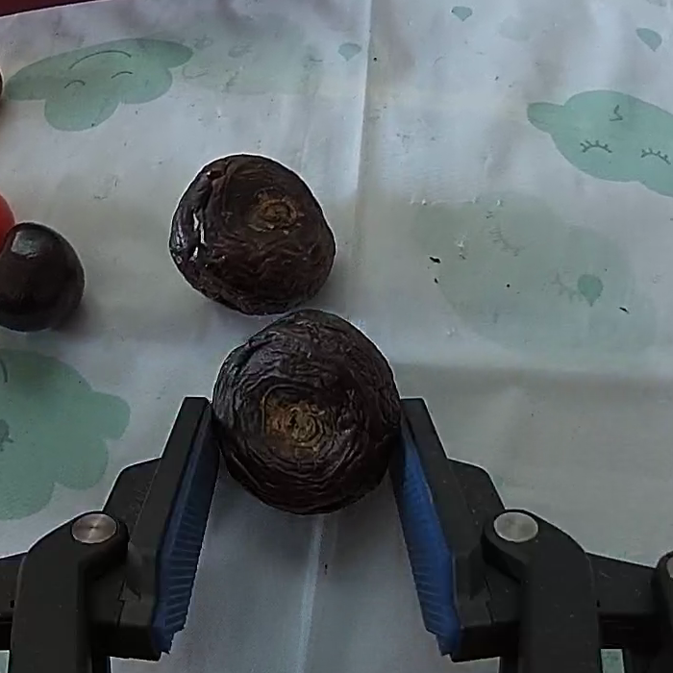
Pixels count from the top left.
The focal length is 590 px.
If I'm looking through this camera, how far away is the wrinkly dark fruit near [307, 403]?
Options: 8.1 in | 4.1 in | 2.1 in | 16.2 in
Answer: 4.1 in
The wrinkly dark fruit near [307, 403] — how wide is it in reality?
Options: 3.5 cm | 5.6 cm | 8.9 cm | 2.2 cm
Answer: 3.5 cm
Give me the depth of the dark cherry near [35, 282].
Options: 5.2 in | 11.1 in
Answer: 5.2 in
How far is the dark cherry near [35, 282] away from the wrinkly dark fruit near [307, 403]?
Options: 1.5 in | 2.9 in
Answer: 2.9 in
